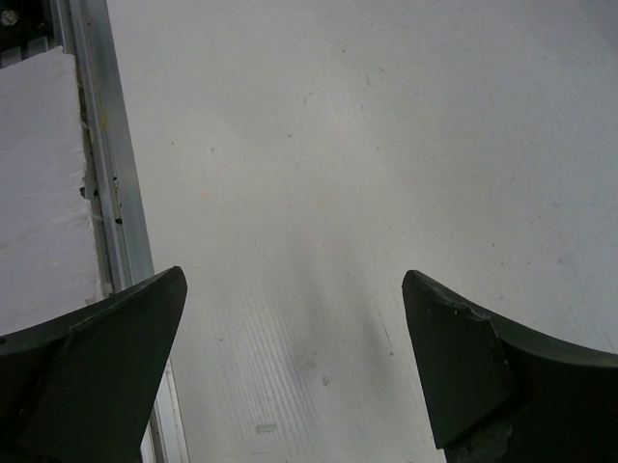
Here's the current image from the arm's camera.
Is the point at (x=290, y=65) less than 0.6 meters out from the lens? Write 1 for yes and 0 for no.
1
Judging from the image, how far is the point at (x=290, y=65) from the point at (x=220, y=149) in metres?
0.095 meters.
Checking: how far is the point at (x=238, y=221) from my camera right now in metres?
0.295 meters.
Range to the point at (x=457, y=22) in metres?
0.312 meters.
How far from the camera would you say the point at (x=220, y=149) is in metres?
0.314 meters.
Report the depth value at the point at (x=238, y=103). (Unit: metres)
0.323 meters.
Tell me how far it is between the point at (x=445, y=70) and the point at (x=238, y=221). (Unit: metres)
0.205 meters.
